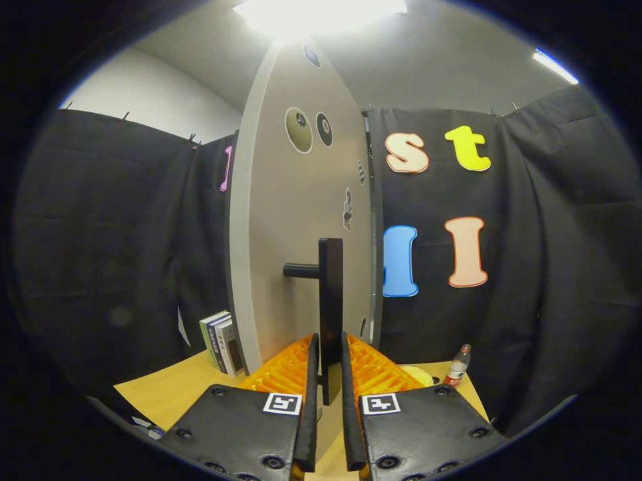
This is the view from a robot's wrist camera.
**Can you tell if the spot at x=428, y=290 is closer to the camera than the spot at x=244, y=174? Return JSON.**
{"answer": false}

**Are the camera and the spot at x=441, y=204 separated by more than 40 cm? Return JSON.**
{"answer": true}

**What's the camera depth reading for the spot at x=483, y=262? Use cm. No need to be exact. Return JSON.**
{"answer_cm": 54}

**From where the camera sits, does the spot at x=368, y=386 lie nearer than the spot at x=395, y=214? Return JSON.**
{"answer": true}

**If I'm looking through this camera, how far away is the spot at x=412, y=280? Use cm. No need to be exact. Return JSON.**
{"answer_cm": 60}

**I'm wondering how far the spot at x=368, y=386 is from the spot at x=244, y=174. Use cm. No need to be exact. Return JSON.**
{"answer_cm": 14}

